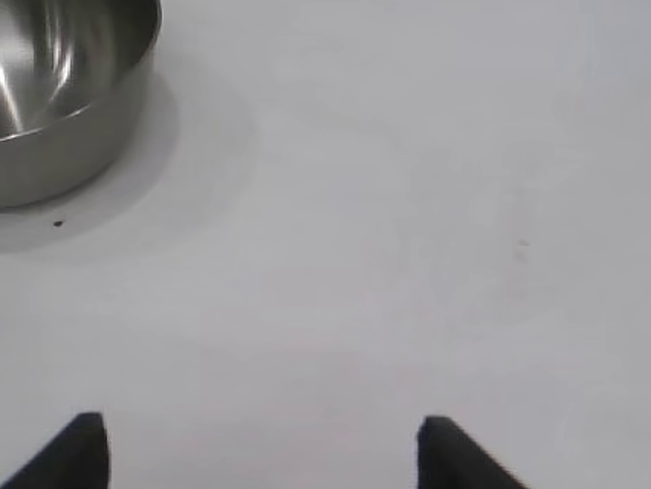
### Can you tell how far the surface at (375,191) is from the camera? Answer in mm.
Estimated at 458 mm.

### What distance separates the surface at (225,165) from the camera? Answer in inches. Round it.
18 in, roughly.

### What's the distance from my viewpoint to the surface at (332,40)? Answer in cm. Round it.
57 cm, roughly.

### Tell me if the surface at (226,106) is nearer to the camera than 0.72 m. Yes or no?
Yes.

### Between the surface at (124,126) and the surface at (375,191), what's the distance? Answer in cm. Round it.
I get 15 cm.

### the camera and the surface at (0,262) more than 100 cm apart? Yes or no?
No.

